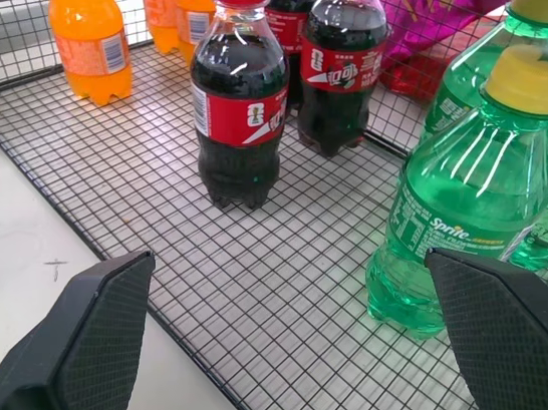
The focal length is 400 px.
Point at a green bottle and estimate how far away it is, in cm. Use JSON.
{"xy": [480, 200], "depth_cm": 16.3}
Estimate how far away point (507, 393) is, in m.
0.07
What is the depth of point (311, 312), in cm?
25.0
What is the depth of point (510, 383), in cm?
7.1
